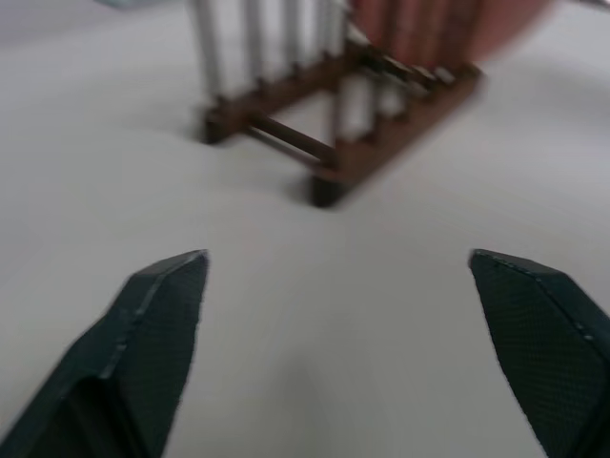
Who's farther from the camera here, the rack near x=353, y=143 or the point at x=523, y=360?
the rack near x=353, y=143

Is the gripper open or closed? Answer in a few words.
It is open.

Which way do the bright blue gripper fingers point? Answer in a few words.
They're dark, not bright blue.

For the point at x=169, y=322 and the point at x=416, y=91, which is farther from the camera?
the point at x=416, y=91

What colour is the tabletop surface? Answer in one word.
White

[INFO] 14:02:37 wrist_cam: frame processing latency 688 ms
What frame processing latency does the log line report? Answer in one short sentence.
The log line reports a frame processing latency of 688 ms.

